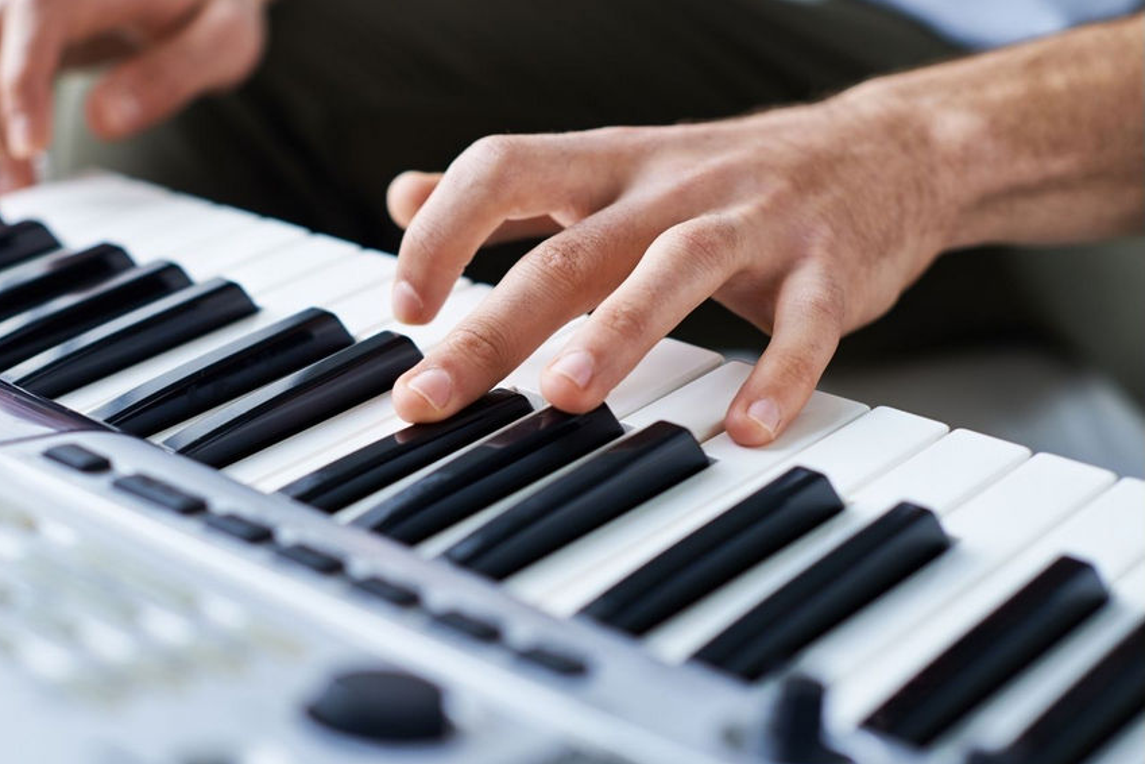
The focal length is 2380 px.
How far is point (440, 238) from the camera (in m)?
0.737
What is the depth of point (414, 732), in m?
0.507
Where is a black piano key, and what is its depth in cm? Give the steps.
Position in the image: (492, 473)
Edge pixels: (360, 525), (611, 415)
Apparent span = sqrt((611 - 360)^2 + (525 - 415)^2) = 274 px
Physical span ≈ 7.4 cm
Depth = focal length * physical span / apparent span = 2380 * 7.4 / 274 = 64.3 cm
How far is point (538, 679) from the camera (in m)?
0.538
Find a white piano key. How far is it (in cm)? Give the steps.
Position in the image: (867, 504)
Edge pixels: (652, 649), (998, 440)
Apparent span = sqrt((998 - 652)^2 + (649 - 440)^2) = 404 px
Physical span ≈ 10.8 cm
Depth = focal length * physical span / apparent span = 2380 * 10.8 / 404 = 63.6 cm
